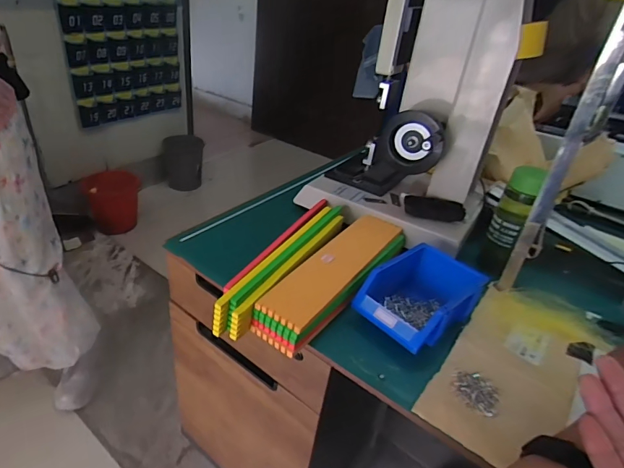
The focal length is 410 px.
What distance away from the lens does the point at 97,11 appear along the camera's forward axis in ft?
6.038

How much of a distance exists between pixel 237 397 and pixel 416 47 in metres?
0.804

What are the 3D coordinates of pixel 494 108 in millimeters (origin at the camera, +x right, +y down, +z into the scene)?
(313, -218, 759)

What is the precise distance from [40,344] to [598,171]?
1.643m

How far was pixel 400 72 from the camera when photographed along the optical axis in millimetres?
856

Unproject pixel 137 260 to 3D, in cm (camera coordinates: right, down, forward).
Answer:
(-86.3, 13.1, 194.2)

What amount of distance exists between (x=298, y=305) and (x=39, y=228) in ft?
2.986

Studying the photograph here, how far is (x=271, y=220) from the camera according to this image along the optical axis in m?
0.918

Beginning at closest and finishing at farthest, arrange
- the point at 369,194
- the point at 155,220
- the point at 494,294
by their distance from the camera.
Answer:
the point at 494,294
the point at 369,194
the point at 155,220

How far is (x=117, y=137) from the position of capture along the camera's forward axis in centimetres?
220.8

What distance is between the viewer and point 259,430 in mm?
855

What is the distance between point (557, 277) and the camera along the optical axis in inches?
33.06

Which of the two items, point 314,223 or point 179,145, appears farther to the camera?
point 179,145

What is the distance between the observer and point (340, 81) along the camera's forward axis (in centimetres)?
260.2

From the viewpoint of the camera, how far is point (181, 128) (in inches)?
99.66

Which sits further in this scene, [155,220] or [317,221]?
[155,220]

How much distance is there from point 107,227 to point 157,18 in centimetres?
113.9

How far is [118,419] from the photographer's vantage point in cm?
128.2

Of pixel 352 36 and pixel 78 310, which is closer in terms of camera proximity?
pixel 78 310

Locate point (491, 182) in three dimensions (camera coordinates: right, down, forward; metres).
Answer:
(0.392, -0.115, 0.973)

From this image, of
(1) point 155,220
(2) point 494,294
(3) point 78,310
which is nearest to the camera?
(2) point 494,294

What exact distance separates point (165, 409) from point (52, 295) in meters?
0.519

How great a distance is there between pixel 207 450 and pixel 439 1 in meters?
1.166
